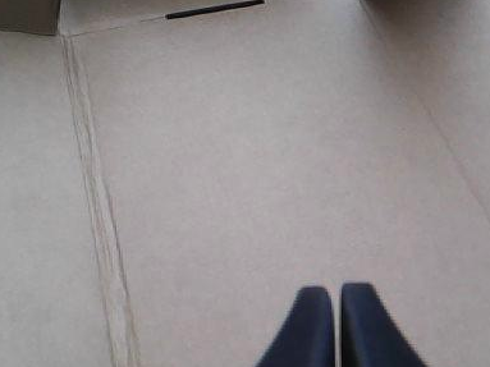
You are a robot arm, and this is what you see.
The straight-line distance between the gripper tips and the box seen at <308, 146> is 214 mm.
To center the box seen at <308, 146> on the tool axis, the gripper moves 11 mm left and 36 mm down.
